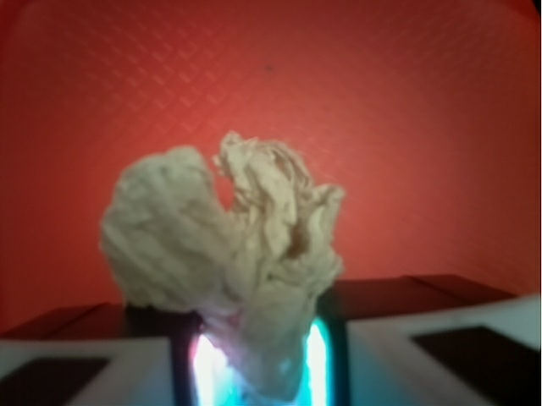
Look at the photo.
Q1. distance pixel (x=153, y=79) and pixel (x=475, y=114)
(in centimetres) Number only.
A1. 15.2

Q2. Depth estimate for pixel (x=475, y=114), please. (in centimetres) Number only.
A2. 12.8

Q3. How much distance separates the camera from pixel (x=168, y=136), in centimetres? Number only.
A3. 11.6

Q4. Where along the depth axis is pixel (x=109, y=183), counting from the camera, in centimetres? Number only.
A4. 11.4

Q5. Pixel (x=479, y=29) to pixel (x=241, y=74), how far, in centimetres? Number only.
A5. 12.9

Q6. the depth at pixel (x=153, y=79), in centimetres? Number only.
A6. 11.6

